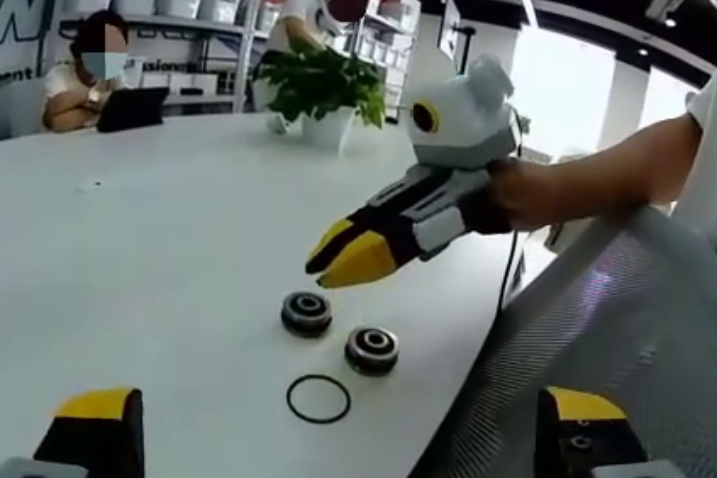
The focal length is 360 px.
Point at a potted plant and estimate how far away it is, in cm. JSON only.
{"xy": [327, 88], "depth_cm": 89.4}
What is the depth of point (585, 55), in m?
4.356
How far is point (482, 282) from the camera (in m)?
0.432
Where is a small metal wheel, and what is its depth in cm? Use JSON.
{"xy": [372, 348], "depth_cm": 26.5}
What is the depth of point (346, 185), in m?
0.696
